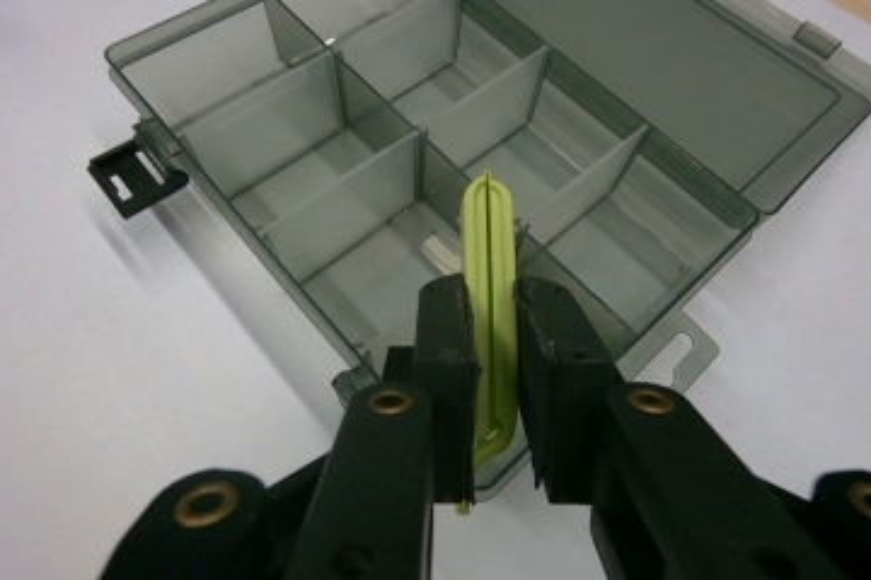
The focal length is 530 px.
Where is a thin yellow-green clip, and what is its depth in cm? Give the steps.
Location: (487, 230)
Edges: (484, 172), (498, 452)
Span in the image = sqrt((498 - 484)^2 + (452 - 172)^2) = 280 px
True span: about 4.7 cm
Distance from the camera = focal length * true span / span in the image = 530 * 4.7 / 280 = 8.9 cm
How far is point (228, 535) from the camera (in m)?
0.053
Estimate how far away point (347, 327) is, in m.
0.190
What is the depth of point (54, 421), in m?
0.171
